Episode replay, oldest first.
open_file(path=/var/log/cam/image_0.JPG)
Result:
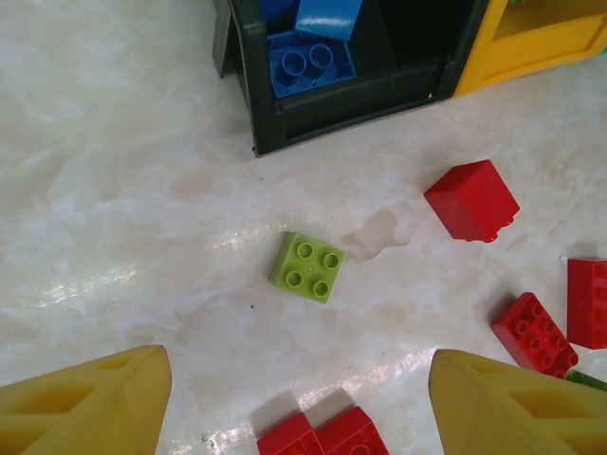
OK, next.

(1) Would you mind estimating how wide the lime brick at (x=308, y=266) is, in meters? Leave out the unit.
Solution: 0.035
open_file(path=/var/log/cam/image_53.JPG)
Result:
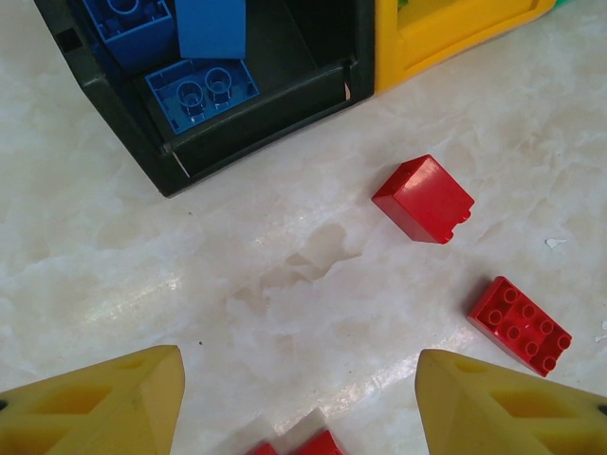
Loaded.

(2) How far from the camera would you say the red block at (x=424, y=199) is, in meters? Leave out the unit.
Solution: 0.200
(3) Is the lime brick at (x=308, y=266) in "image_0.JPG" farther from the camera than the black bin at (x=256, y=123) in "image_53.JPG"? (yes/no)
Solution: Yes
